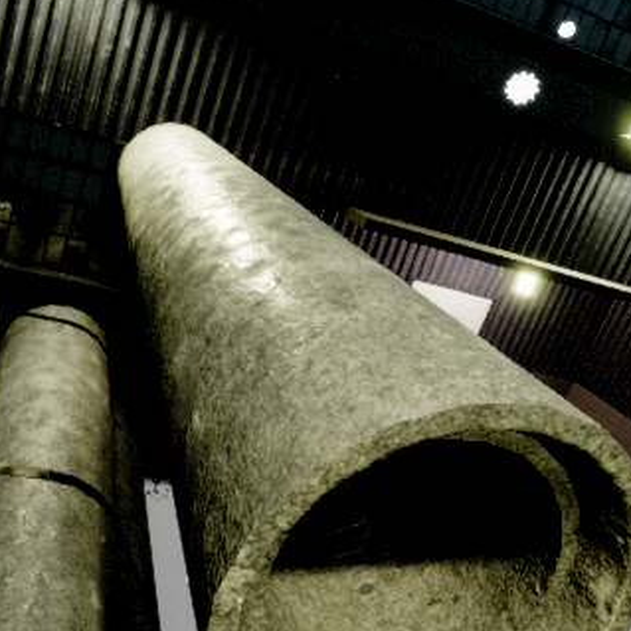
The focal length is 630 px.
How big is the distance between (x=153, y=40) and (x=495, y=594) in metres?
5.32

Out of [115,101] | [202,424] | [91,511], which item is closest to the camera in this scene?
[202,424]

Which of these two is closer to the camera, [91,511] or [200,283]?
[200,283]

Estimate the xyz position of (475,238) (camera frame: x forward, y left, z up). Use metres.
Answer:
(7.50, -1.78, 0.90)

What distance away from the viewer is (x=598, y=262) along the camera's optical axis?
8.18 metres

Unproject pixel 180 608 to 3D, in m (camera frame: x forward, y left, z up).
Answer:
(5.63, 1.21, -2.55)

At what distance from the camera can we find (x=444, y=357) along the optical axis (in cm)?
147

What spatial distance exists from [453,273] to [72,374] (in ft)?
21.7

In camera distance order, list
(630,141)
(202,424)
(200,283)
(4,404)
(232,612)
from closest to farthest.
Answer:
1. (232,612)
2. (202,424)
3. (200,283)
4. (4,404)
5. (630,141)

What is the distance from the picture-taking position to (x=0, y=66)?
520 cm

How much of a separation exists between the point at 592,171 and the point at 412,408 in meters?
7.26

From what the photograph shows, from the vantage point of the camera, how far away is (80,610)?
2.97 m

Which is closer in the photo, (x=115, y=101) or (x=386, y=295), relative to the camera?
(x=386, y=295)

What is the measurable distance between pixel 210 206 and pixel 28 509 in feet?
6.48

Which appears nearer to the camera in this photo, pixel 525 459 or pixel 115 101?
pixel 525 459

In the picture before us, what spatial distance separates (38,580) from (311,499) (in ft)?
7.70

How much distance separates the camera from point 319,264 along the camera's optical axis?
79.9 inches

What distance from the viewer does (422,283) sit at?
32.6 feet

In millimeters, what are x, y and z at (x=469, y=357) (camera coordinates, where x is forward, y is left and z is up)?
(1507, -339, -89)

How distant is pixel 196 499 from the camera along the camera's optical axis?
1.50m

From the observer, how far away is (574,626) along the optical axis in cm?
173

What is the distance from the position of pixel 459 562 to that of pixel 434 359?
84 centimetres

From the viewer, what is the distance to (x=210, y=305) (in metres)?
2.03
